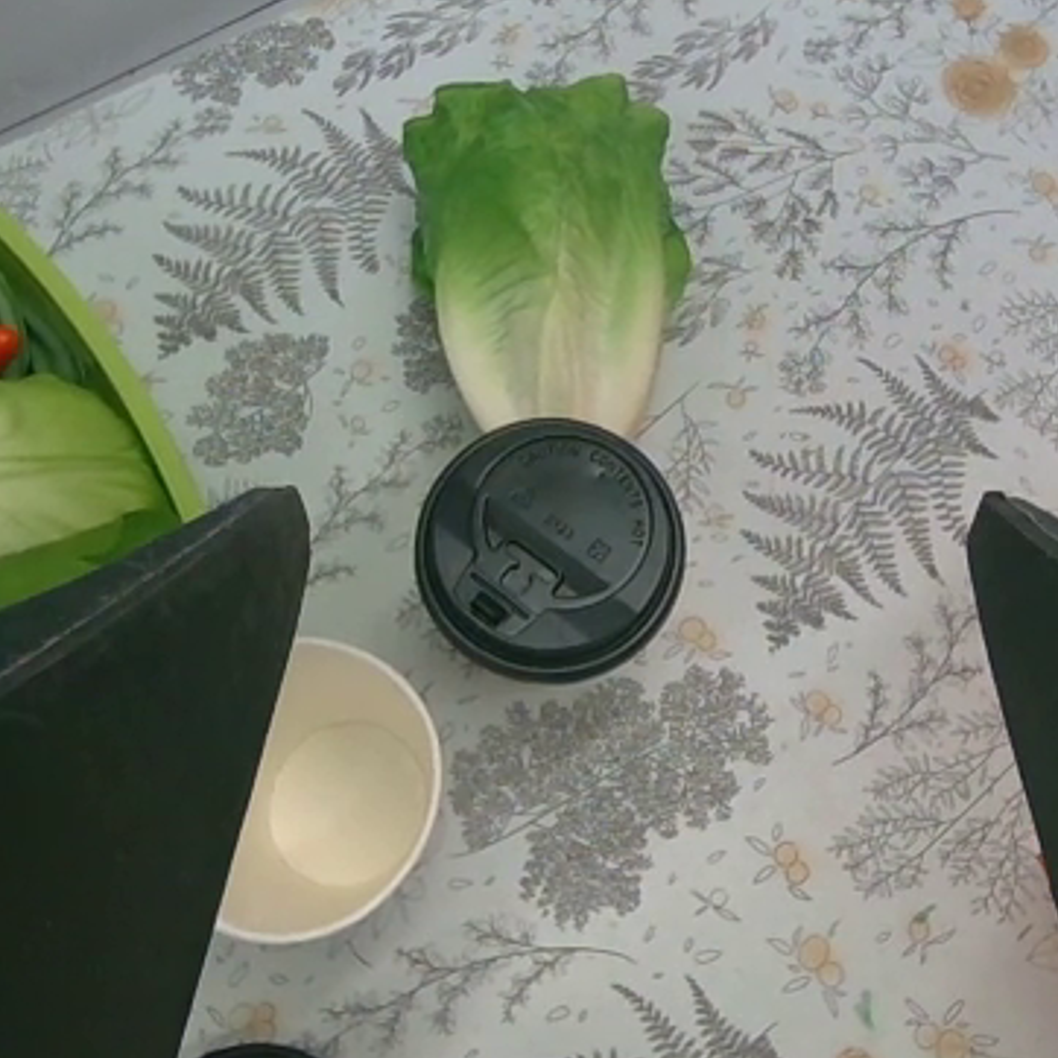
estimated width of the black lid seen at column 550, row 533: 87 millimetres
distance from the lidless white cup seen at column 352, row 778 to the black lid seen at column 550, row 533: 143 millimetres
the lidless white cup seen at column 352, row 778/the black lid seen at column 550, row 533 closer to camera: The black lid
